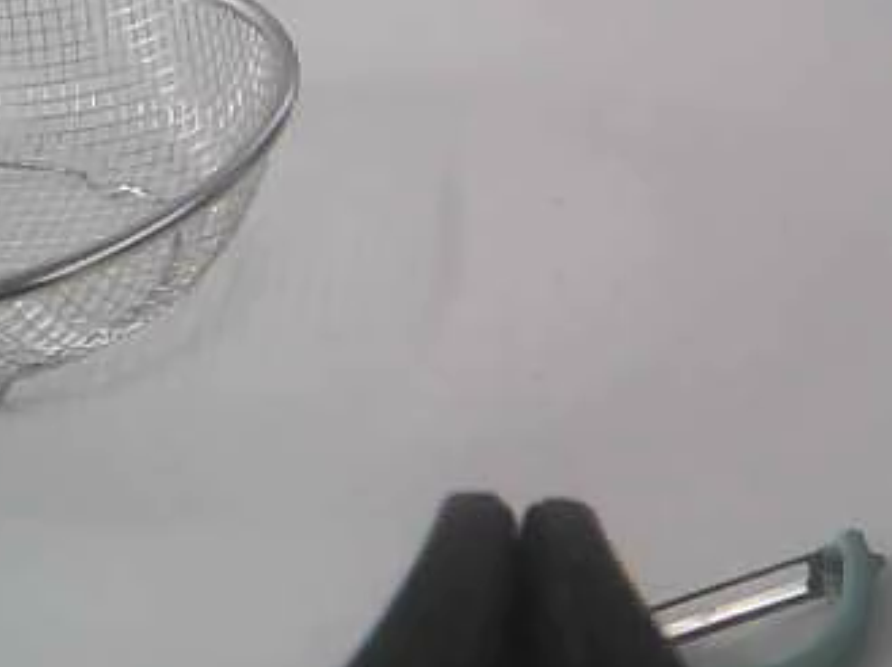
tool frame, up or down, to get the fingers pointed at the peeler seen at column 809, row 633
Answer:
down
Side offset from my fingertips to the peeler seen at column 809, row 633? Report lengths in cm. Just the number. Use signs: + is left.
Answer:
-6.4
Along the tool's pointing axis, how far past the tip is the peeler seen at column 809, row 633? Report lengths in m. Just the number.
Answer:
0.144
